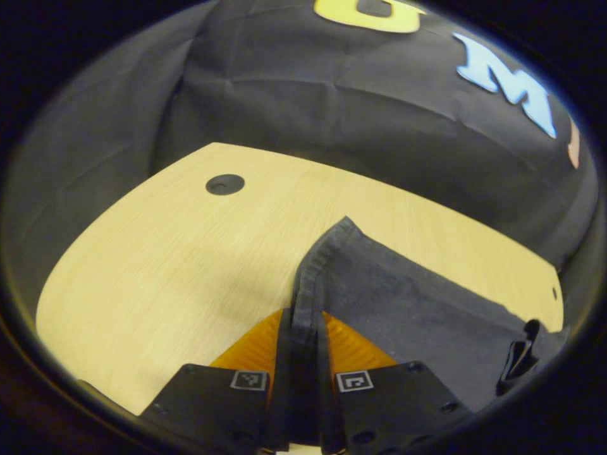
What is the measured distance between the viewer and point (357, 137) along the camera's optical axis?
446mm

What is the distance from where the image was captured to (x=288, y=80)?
0.411 metres

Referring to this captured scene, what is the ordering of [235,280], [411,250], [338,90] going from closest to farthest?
[235,280], [411,250], [338,90]

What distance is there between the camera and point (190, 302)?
13.2 cm

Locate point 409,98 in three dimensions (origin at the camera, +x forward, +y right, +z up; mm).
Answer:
(343, 254, 357)

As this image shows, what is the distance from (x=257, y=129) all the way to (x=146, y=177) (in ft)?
2.036

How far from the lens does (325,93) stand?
40.5cm

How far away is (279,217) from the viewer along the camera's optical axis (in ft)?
0.689

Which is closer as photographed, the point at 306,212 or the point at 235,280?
the point at 235,280

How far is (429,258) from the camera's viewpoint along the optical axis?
0.620 feet

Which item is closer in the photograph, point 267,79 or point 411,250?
point 411,250

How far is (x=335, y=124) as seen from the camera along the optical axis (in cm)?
44.4

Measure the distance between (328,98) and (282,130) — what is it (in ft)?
0.534

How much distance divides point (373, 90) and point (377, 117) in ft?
0.277

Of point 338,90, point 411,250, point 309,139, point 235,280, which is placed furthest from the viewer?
point 309,139

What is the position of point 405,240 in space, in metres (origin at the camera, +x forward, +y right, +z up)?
(0.207, 0.115, -0.016)

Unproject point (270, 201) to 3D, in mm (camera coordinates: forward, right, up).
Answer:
(229, -38, 34)

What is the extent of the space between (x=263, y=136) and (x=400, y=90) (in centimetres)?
40.8

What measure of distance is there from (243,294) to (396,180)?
0.480 metres

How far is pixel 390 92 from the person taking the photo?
35.0 centimetres

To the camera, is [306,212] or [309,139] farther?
[309,139]

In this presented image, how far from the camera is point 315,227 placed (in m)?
0.206

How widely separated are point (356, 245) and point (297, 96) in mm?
485
